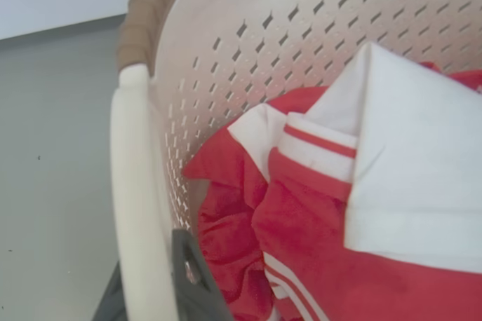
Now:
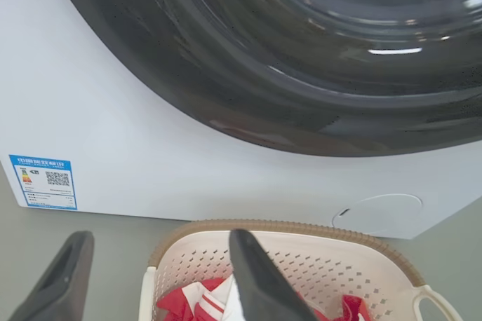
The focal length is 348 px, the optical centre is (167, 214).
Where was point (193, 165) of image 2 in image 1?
out of view
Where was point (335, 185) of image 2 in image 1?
out of view
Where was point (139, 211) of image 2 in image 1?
[96, 5]
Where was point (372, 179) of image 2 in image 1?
out of view
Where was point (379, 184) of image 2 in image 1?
out of view
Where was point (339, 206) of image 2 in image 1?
out of view
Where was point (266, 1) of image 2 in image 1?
out of view
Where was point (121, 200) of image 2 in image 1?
out of view
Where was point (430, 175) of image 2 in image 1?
out of view
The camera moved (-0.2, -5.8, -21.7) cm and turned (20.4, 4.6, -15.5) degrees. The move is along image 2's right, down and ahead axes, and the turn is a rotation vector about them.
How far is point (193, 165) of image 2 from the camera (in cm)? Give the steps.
In image 1: out of view, so can't triangulate
Depth ≈ 39.0 cm
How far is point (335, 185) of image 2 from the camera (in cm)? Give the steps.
In image 1: out of view, so can't triangulate
Depth ≈ 43.2 cm
